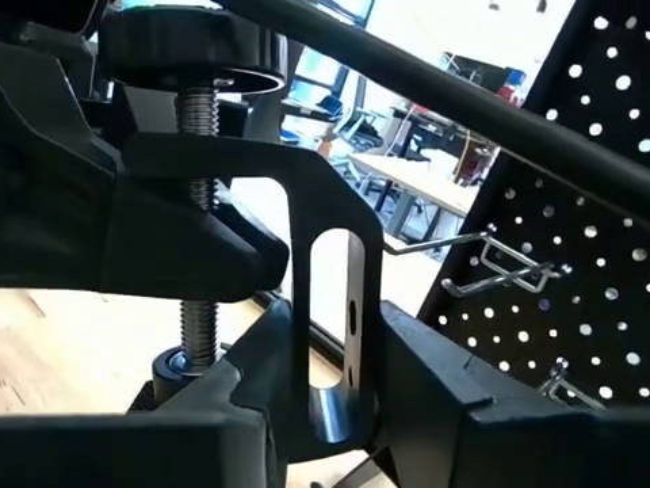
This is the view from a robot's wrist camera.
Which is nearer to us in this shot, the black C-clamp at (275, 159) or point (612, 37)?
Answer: black C-clamp at (275, 159)
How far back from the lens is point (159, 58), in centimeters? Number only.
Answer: 9.1
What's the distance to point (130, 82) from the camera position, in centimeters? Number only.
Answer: 10.1
